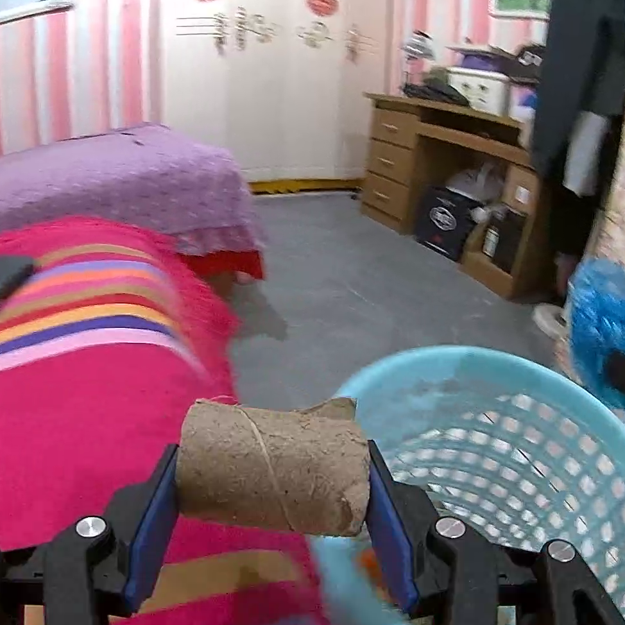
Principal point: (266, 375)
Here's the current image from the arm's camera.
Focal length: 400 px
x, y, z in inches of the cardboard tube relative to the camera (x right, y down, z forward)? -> 0.0, 1.2, 4.0
